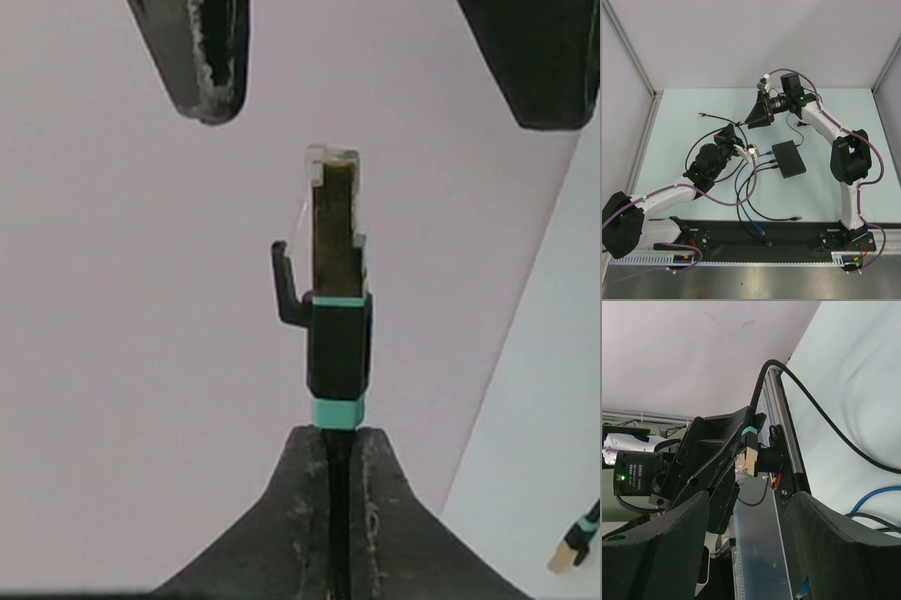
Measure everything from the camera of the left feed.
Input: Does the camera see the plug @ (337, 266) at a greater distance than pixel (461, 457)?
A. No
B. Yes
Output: A.
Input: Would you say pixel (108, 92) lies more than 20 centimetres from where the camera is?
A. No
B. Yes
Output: B.
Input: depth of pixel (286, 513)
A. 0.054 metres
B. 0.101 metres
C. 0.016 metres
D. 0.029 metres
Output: B.
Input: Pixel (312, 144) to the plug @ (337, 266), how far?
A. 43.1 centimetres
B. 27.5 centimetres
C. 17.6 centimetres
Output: A.
